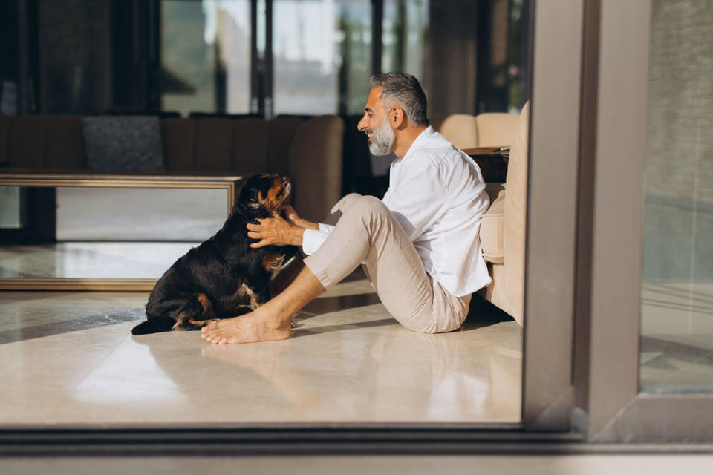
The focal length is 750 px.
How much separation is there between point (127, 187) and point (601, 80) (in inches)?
102

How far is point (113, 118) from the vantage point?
5.14 meters

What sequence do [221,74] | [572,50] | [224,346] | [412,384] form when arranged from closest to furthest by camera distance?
[572,50]
[412,384]
[224,346]
[221,74]

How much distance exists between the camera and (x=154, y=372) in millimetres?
2453

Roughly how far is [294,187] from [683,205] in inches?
119

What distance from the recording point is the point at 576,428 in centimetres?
194

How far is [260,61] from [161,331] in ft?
24.6

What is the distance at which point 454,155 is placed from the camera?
9.43ft

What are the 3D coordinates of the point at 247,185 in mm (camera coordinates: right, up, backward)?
(-433, 208, -2969)

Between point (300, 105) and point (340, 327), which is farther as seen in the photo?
point (300, 105)

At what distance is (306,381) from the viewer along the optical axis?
235 centimetres

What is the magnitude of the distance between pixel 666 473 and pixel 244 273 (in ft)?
5.77

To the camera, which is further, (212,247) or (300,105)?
(300,105)

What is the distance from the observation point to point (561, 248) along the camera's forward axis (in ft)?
6.34

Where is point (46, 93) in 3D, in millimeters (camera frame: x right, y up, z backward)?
(-3937, 1834, -9469)

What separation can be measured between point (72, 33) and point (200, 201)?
6.82 m

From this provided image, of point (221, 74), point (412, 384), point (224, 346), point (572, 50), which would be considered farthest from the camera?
point (221, 74)

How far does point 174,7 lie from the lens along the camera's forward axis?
1011 centimetres

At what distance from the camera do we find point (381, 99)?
2980 millimetres

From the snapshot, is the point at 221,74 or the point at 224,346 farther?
the point at 221,74

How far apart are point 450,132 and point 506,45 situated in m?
5.92

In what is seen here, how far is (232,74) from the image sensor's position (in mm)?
10219

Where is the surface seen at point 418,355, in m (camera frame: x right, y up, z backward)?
(0.23, -0.43, -2.71)
